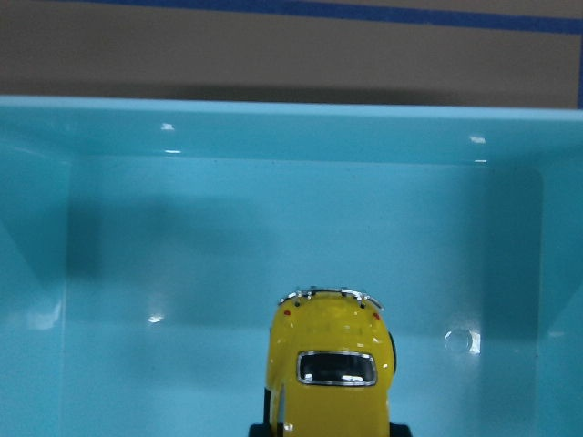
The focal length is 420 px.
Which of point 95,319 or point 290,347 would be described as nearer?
point 290,347

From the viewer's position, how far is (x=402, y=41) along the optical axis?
258 mm

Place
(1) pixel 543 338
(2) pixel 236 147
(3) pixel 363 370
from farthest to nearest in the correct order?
1. (1) pixel 543 338
2. (2) pixel 236 147
3. (3) pixel 363 370

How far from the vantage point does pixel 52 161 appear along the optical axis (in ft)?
0.818

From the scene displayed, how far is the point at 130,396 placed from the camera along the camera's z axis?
10.25 inches

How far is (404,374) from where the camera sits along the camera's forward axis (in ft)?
0.832

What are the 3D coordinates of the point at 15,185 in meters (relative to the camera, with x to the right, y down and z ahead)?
(-0.148, -0.017, 0.225)

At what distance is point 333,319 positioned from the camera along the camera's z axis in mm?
133

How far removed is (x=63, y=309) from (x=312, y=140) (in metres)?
0.189

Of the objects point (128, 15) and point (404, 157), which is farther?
point (128, 15)

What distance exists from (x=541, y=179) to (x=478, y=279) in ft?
0.231

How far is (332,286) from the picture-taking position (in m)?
0.256

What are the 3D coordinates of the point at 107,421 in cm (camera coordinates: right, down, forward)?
(-11.5, 12.8, 26.1)

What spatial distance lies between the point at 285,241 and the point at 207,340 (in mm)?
77

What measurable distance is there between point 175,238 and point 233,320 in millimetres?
62

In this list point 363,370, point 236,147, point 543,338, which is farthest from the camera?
point 543,338

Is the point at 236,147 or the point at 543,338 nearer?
the point at 236,147

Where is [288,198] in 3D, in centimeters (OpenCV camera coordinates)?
(-0.2, -1.1, 25.7)

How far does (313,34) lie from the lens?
260 mm

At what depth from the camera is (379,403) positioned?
11.9cm

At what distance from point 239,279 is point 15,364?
13.0 centimetres

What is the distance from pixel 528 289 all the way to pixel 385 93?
146 millimetres

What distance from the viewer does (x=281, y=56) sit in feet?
0.854
